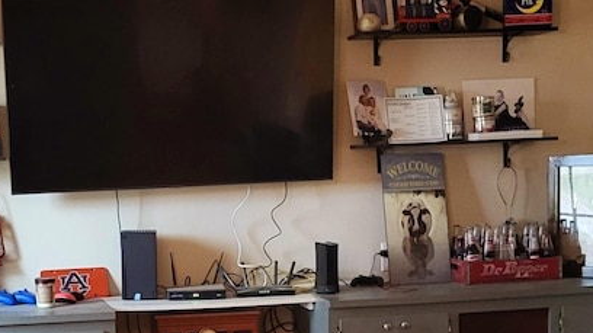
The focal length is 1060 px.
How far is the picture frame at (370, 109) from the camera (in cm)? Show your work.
Opposite edges: (366, 81), (366, 137)
Physical size: about 25.6 cm
Size in pixels = 137 - 81 = 56 px
Distance from the camera = focal length * physical size / size in pixels = 1060 * 25.6 / 56 = 484.6 cm
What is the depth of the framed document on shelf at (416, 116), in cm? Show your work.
Opposite edges: (386, 118), (444, 118)
Physical size: about 26.4 cm
Size in pixels = 444 - 386 = 58 px
Distance from the camera = focal length * physical size / size in pixels = 1060 * 26.4 / 58 = 482.5 cm
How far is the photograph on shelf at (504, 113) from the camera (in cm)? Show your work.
Opposite edges: (462, 107), (536, 107)
Physical size: about 34.1 cm
Size in pixels = 536 - 462 = 74 px
Distance from the camera = focal length * physical size / size in pixels = 1060 * 34.1 / 74 = 488.5 cm
